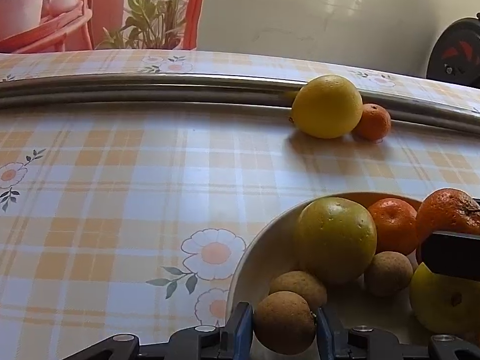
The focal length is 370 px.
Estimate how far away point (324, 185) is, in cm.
28.3
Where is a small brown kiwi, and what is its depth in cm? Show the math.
Pixel: (285, 328)
Edges: (284, 291), (284, 354)
Span in the image = 354 − 291 = 63 px
Actual span ≈ 2.5 cm
Depth = focal length × actual span ÷ span in the image = 370 × 2.5 ÷ 63 = 14.7 cm
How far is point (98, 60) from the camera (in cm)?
38.6
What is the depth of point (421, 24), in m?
1.36
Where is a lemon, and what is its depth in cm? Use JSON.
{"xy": [326, 108], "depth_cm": 30.0}
